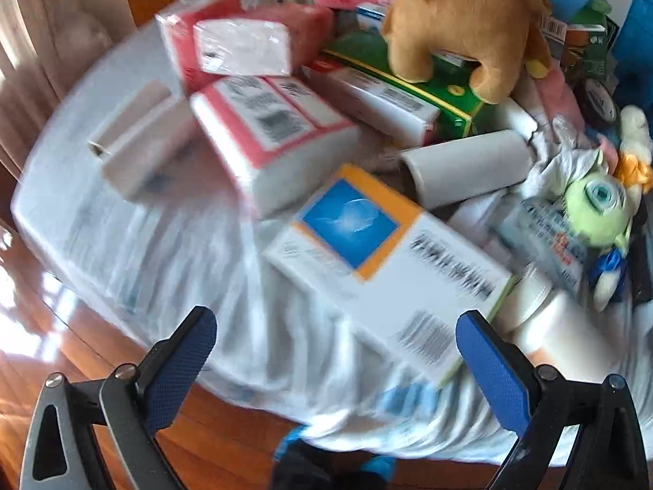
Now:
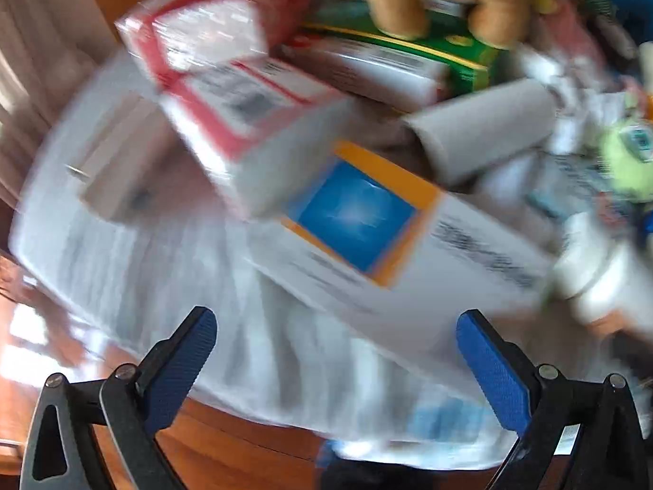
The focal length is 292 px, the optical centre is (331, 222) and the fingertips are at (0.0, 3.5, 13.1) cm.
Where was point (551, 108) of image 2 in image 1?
[527, 158]
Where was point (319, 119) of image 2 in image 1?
[331, 143]
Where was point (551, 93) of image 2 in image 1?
[529, 146]
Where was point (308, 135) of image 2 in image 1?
[320, 155]
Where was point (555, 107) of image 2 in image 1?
[531, 158]
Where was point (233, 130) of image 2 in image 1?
[258, 141]
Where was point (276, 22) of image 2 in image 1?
[303, 46]
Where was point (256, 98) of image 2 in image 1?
[279, 115]
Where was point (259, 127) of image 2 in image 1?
[280, 141]
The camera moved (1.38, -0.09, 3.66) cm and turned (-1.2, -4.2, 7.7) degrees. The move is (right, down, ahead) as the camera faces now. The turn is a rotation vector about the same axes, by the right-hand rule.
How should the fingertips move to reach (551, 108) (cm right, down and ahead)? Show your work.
In image 1: (527, 158)
Lens distortion: too large to triangulate
Depth ≈ 14.1 cm
Right of the camera ≈ 14.6 cm
Down from the camera ≈ -7.6 cm
From the fingertips = (right, down, depth) − fingertips = (14.6, -7.6, 14.1) − (0.0, 3.5, 13.1) = (14.6, -11.1, 1.0) cm
Between the fingers? no
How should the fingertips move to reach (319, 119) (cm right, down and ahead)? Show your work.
In image 1: (331, 143)
Lens distortion: small
With the camera's turn undone = (331, 143) rotated by (1.2, 4.2, -7.7) degrees = (341, 136)
Parallax in x = 341 − 319 = 22 px
Pixels from centre = 341 − 331 = 10 px
Depth = (focal length × move right − pixels from centre × move ahead) ÷ parallax = (292 × 1.38 − 10 × 3.66) ÷ 22 = (402.96 − 36.6) ÷ 22 = 366.36 ÷ 22 = 16.7 cm
Right of the camera ≈ -0.7 cm
Down from the camera ≈ -6.1 cm
From the fingertips = (right, down, depth) − fingertips = (-0.7, -6.1, 16.7) − (0.0, 3.5, 13.1) = (-0.7, -9.6, 3.6) cm
Between the fingers? no
